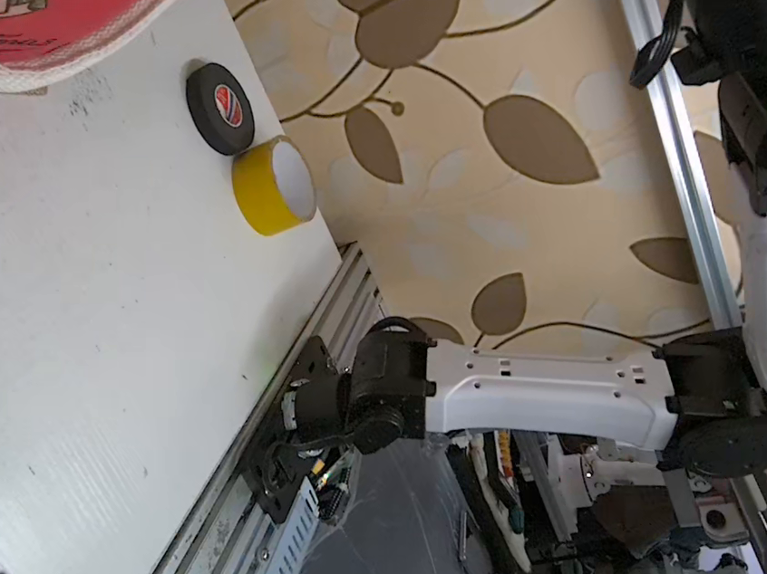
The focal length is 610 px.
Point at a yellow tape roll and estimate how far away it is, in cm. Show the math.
Pixel: (275, 184)
Endpoints: (257, 146), (289, 227)
Span in pixels = √((289 − 257)² + (227 − 146)²) = 87 px
Physical span ≈ 8.4 cm
Distance from the camera = focal length × physical span ÷ span in pixels = 610 × 8.4 ÷ 87 = 58.9 cm
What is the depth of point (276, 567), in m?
0.517
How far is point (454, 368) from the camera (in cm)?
52.1
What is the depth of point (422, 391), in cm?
50.4
